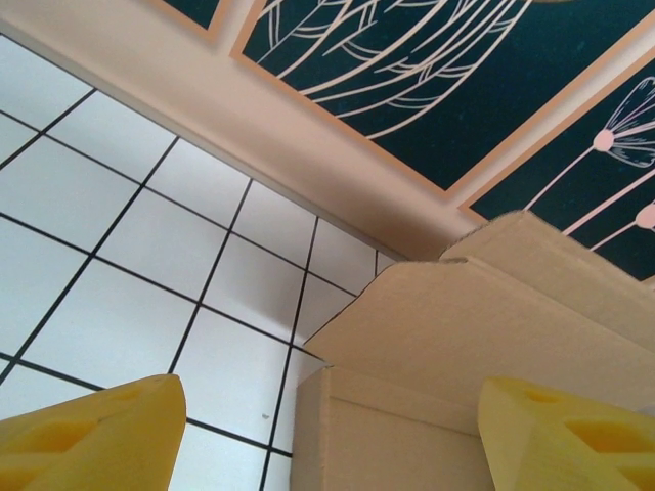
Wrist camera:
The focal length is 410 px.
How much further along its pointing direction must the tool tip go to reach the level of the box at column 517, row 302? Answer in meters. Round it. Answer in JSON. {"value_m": 0.18}
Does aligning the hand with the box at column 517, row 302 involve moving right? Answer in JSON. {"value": true}
